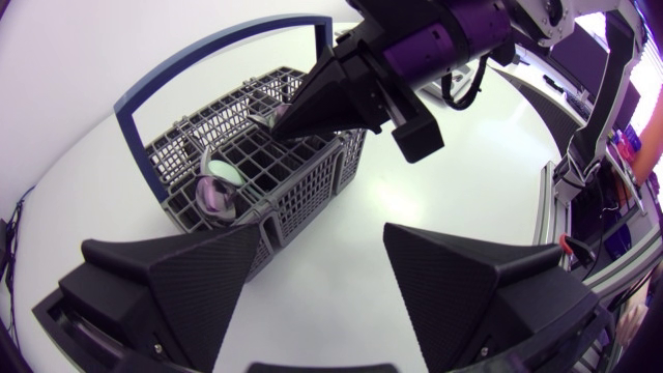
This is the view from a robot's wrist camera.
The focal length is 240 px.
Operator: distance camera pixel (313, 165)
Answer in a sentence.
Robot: I'd estimate 19.3 cm.
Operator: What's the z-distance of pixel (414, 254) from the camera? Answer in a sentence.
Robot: The camera is 7.8 cm from pixel (414, 254).
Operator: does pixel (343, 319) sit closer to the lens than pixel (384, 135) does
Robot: yes
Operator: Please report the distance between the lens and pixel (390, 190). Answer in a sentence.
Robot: Pixel (390, 190) sits about 32.4 cm away.
